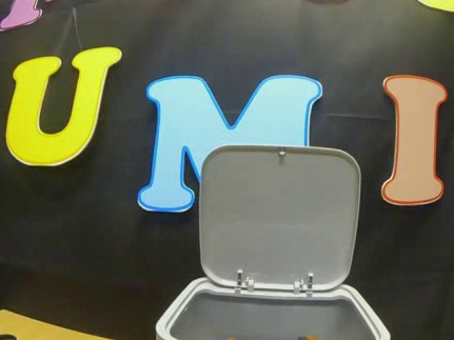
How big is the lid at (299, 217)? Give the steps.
True size ~ 19.0 cm
Edge pixels: (199, 215), (357, 219)
Size in the image = sqrt((357 - 199)**2 + (219 - 215)**2) = 158 px
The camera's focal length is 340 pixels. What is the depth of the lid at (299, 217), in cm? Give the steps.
Depth = focal length * true size / size in the image = 340 * 19.0 / 158 = 40.9 cm
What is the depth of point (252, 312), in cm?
40.6
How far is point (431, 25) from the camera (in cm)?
59.7
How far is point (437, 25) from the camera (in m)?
0.598
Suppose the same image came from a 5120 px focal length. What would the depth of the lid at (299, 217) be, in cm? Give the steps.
Depth = focal length * true size / size in the image = 5120 * 19.0 / 158 = 615.7 cm
